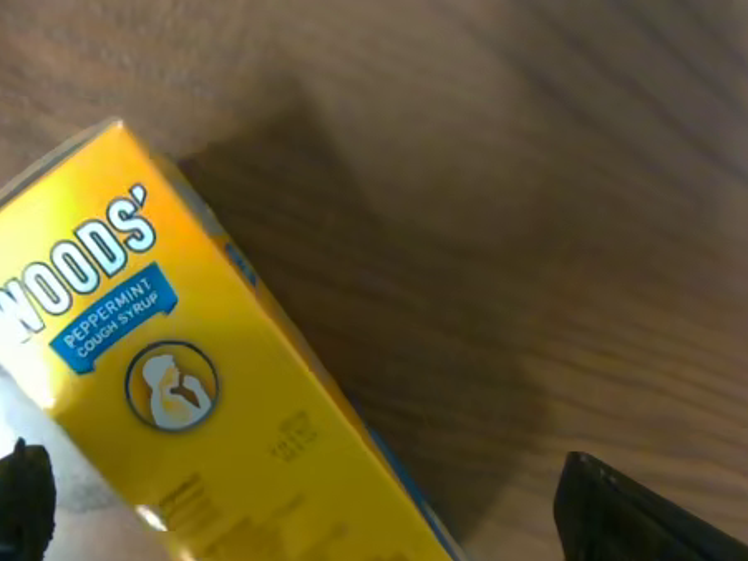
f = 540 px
Operator: Sideways distance, fingertips to the yellow box @ <193, 399>? Report lengths in mm.
Robot: left 19
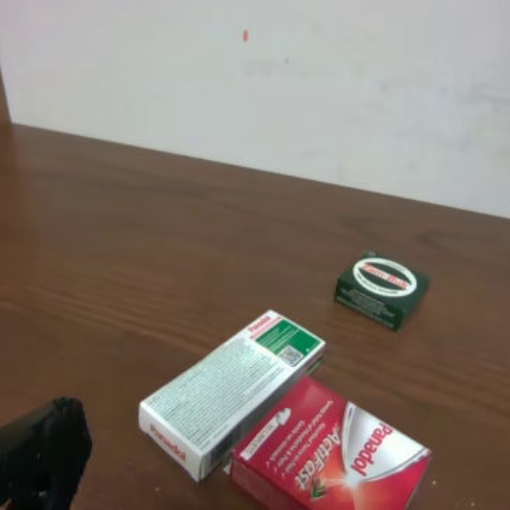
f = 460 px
Operator: Sideways distance, fingertips to the white box @ <235, 390>? Report lengths in mm.
Robot: left 35
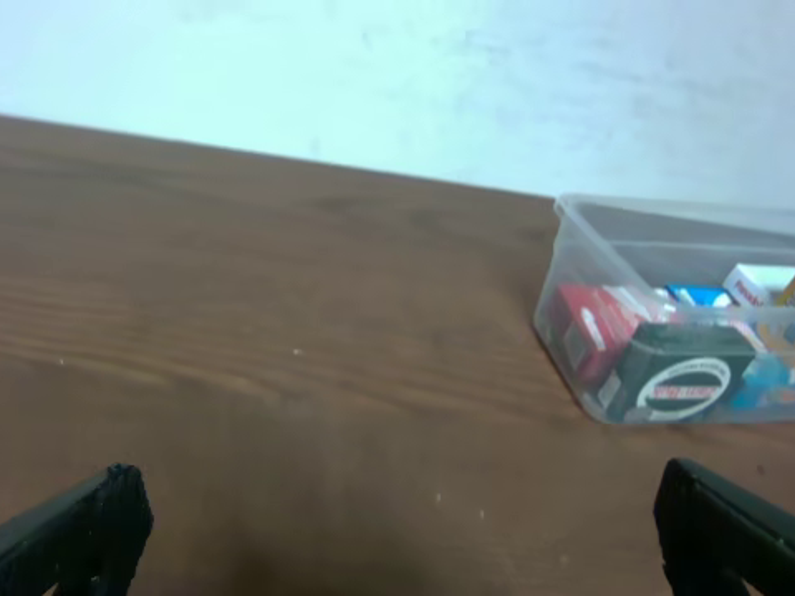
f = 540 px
Operator: Sideways distance, fingertips to the container @ <572, 315>? Report lengths in mm.
Robot: right 117
